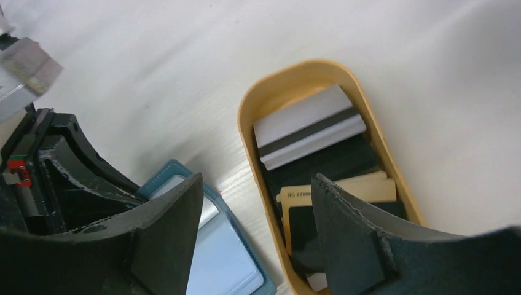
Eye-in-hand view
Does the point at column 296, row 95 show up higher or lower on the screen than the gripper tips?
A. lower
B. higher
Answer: B. higher
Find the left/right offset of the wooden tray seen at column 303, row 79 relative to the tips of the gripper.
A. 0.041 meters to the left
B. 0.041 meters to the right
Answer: B. 0.041 meters to the right
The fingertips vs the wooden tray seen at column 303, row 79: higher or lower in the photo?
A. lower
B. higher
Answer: A. lower
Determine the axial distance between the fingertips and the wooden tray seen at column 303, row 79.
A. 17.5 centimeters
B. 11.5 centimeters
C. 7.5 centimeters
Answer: B. 11.5 centimeters
